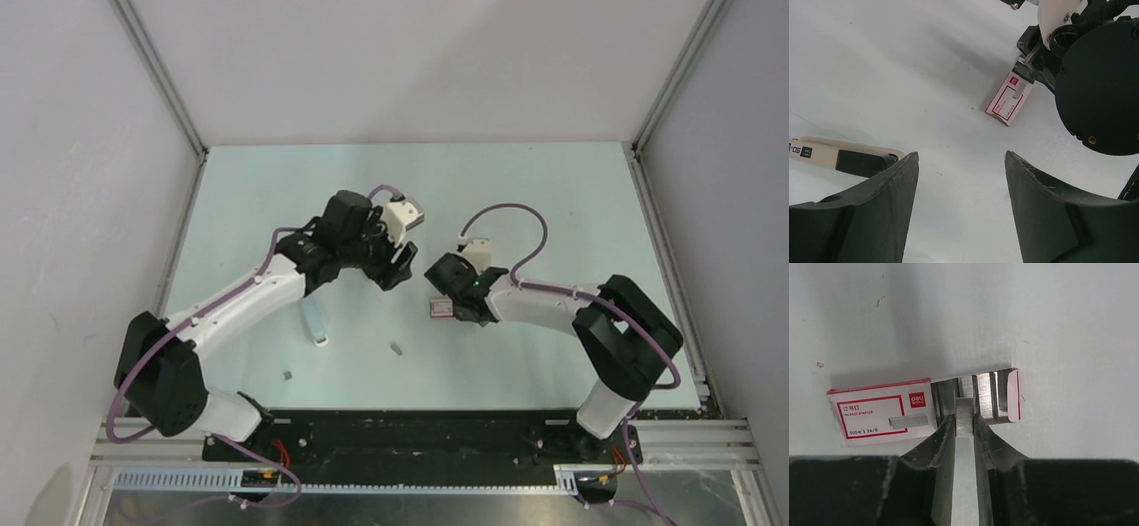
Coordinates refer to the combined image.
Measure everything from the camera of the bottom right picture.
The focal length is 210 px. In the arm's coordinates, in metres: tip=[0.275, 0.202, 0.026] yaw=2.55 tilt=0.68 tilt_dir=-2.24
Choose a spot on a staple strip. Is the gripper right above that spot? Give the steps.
Staple strip: at (964, 407)
Going straight down, the gripper lands at: (964, 420)
Gap right in the image: about 0.000 m
Gap up in the image: about 0.011 m
Image right, in the arm's axes = (cos(yaw), sin(yaw)) = (cos(2.55), sin(2.55)) = (-0.830, 0.558)
Image up, in the arm's axes = (-sin(yaw), cos(yaw)) = (-0.558, -0.830)
Move = gap right * image right + gap up * image up = 0.000 * (-0.830, 0.558) + 0.011 * (-0.558, -0.830) = (-0.006, -0.009) m
Target = tip + move = (0.275, 0.202) + (-0.006, -0.009) = (0.269, 0.193) m
Length of the move = sqrt((-0.006)^2 + (-0.009)^2) = 0.011 m
Lined up (within 0.02 m)? 0.011 < 0.02, so yes
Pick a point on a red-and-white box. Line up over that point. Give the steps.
Red-and-white box: at (876, 416)
Going straight down, the gripper lands at: (964, 420)
Gap right in the image: about -0.059 m
Gap up in the image: about 0.005 m
Image right, in the arm's axes = (cos(yaw), sin(yaw)) = (cos(2.55), sin(2.55)) = (-0.830, 0.558)
Image up, in the arm's axes = (-sin(yaw), cos(yaw)) = (-0.558, -0.830)
Move = gap right * image right + gap up * image up = -0.059 * (-0.830, 0.558) + 0.005 * (-0.558, -0.830) = (0.046, -0.037) m
Target = tip + move = (0.275, 0.202) + (0.046, -0.037) = (0.321, 0.165) m
Length of the move = sqrt(0.046^2 + (-0.037)^2) = 0.059 m
Lined up to begin with (within 0.02 m)? 0.059 >= 0.02, so no
